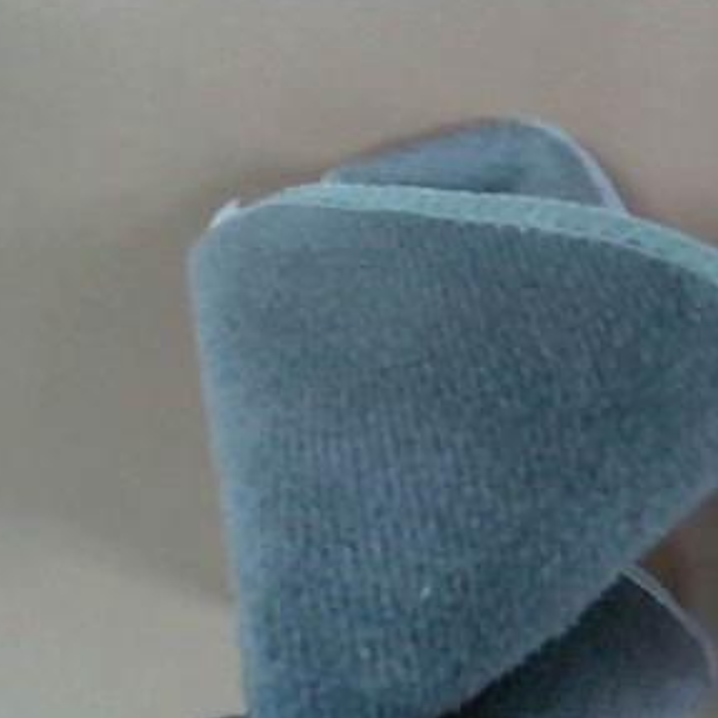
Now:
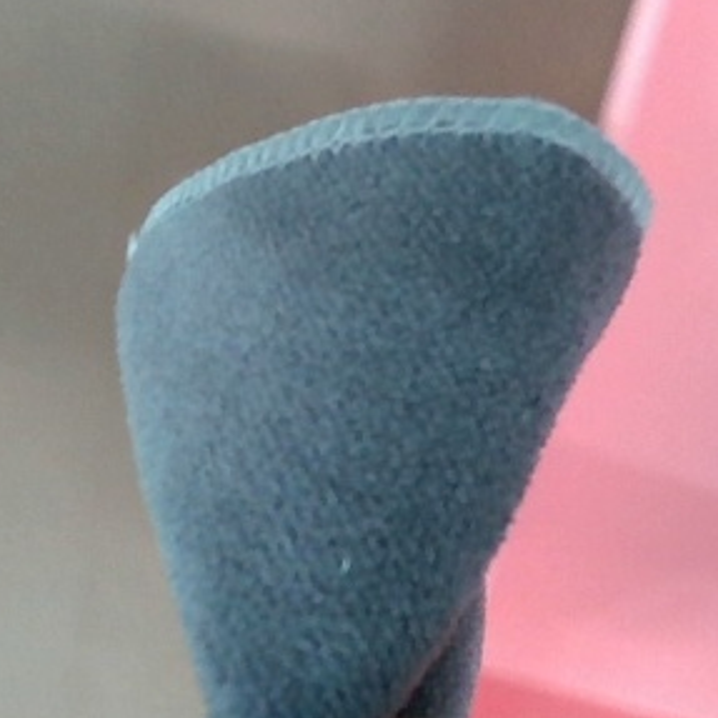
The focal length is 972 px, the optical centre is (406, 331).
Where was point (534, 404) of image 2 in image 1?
moved
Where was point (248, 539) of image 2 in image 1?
moved
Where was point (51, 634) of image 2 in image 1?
out of view
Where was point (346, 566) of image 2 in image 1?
moved
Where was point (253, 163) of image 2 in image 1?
moved
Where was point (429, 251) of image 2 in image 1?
moved
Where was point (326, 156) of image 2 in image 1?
moved
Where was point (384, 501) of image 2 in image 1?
moved
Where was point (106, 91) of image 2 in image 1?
[497, 96]
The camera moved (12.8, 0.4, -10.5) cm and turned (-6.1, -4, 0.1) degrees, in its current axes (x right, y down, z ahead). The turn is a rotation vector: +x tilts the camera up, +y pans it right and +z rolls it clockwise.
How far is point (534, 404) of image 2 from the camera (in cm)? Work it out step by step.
Match in image 1: it moved, so can't triangulate
Depth by eye ~ 13.9 cm
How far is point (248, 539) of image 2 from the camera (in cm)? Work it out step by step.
Match in image 1: it moved, so can't triangulate
Depth by eye ~ 12.6 cm
